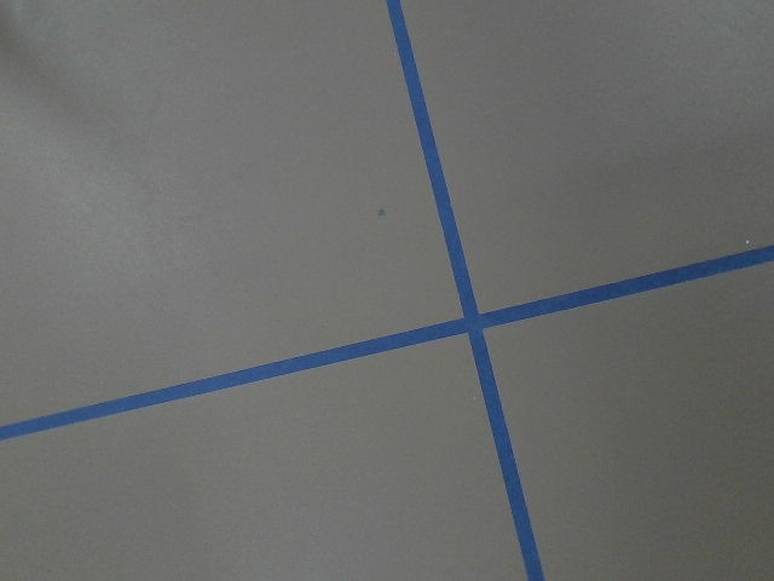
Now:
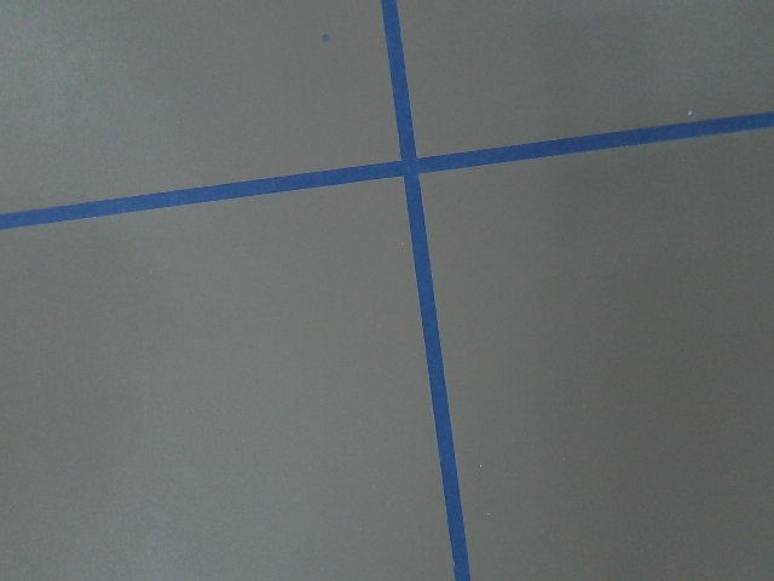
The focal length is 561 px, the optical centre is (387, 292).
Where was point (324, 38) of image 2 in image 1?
[381, 213]
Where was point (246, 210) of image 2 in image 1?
[322, 378]
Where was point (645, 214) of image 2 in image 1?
[717, 347]
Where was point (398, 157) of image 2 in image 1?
[461, 316]
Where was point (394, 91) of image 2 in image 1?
[450, 254]
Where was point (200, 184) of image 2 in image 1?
[279, 358]
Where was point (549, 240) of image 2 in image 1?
[621, 382]
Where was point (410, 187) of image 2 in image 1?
[475, 341]
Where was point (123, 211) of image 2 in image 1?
[213, 389]
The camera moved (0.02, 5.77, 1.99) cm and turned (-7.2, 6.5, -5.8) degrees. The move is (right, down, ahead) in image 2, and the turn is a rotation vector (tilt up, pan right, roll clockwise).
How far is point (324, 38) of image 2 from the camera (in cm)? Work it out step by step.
Match in image 1: (381, 213)
Lens distortion: small
Corrected for the turn = (381, 213) rotated by (7.2, -6.5, 5.8) degrees = (328, 135)
Shift in y = 135 − 38 = 97 px
Pixels from centre = 135 − 292 = -157 px
Depth = (focal length × move down − pixels from centre × move ahead) ÷ shift = (561 × 5.77 − (-157) × 1.99) ÷ 97 = (3236.97 − (-312.43)) ÷ 97 = 3549.4 ÷ 97 = 36.6 cm
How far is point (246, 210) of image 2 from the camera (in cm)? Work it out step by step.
Match in image 1: (322, 378)
Lens distortion: small
Corrected for the turn = (322, 378) rotated by (7.2, -6.5, 5.8) degrees = (252, 298)
Shift in y = 298 − 210 = 88 px
Pixels from centre = 298 − 292 = 6 px
Depth = (focal length × move down − pixels from centre × move ahead) ÷ shift = (561 × 5.77 − 6 × 1.99) ÷ 88 = (3236.97 − 11.94) ÷ 88 = 3225.03 ÷ 88 = 36.6 cm
